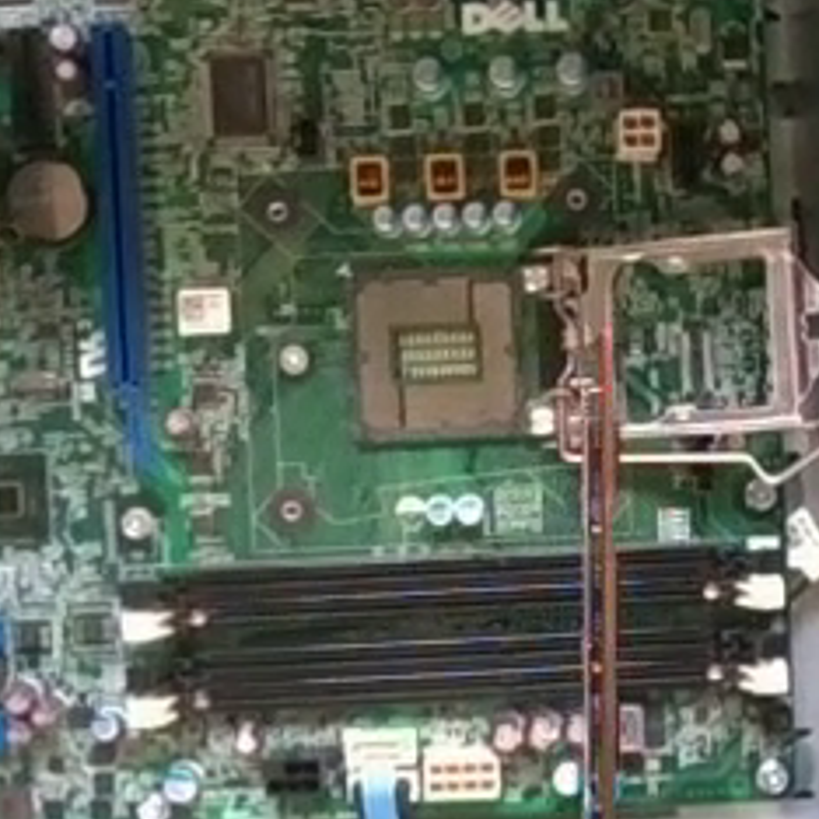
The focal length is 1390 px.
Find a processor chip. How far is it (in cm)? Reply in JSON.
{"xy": [435, 337], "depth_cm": 34.7}
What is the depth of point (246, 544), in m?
0.35
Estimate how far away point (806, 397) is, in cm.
32.6
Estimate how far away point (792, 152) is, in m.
0.36
